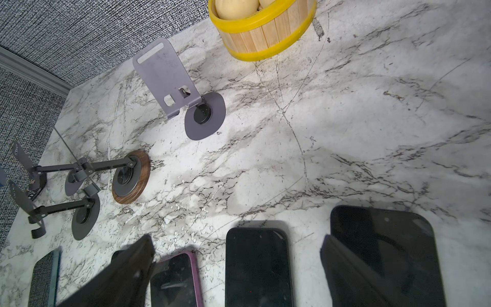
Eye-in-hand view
**Question:** The phone seen at <258, 279>: lateral and vertical shift needed to align the TCP?
**Answer:** Adjust 19 mm to the right and 104 mm down.

**Question:** Is the phone seen at <258, 279> still farther away than 30 mm along the line the tool tip is pointing?
**Answer:** Yes.

